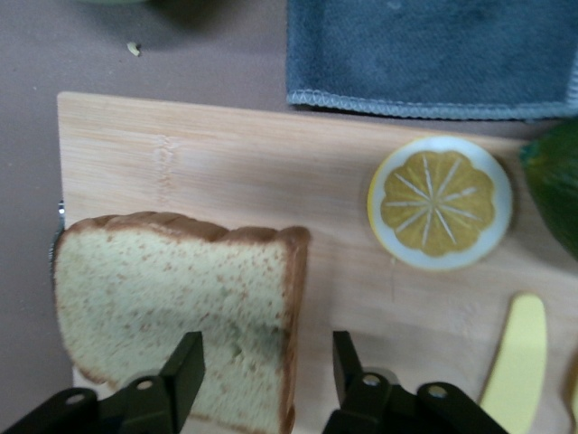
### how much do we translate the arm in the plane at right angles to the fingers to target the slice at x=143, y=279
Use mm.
67 millimeters to the left / 25 millimeters up

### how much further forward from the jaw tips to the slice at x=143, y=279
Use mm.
roughly 24 millimeters

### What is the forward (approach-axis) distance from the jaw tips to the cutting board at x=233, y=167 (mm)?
roughly 20 millimeters

